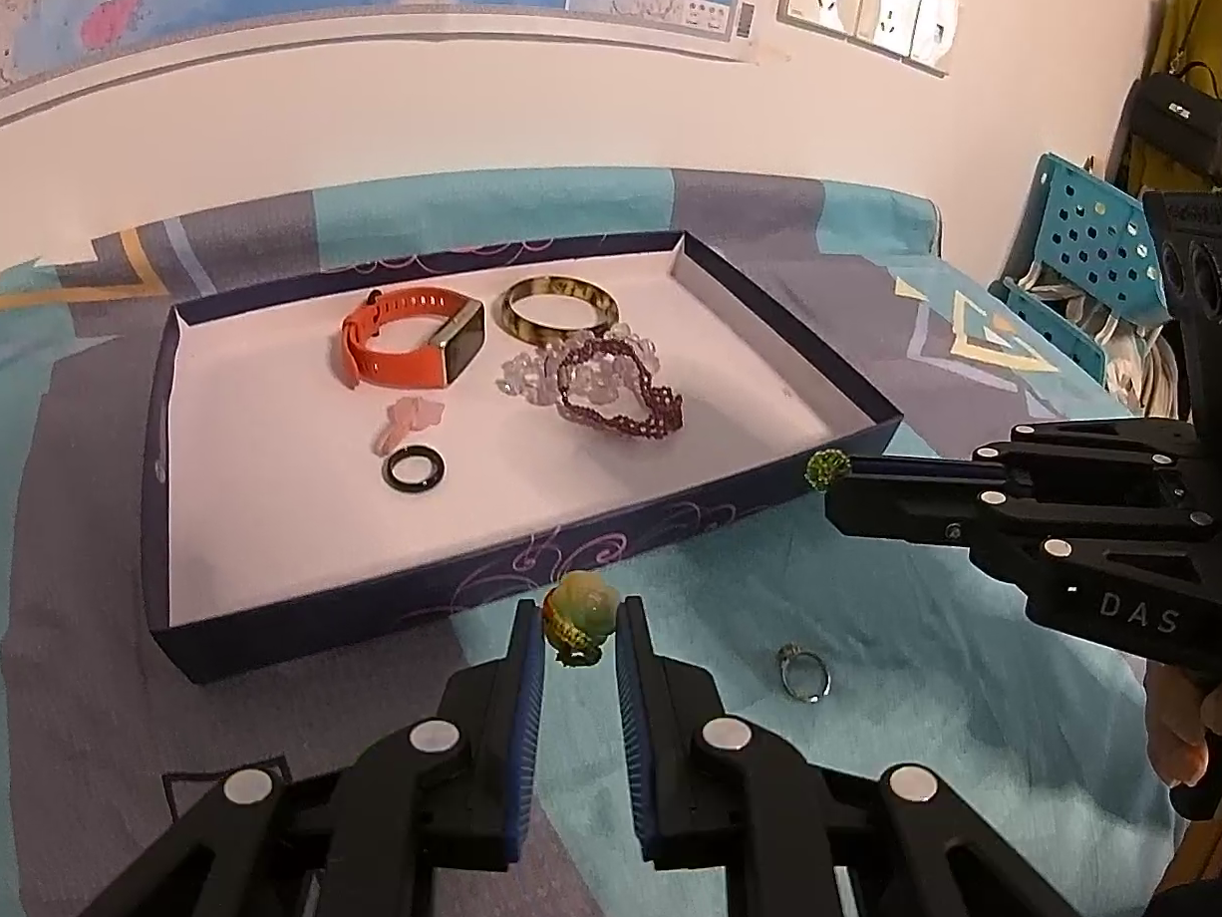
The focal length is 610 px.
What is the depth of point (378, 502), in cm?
21.5
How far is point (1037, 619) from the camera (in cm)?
10.7
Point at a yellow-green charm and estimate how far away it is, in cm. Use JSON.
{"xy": [576, 612], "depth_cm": 12.1}
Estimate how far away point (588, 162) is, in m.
0.395
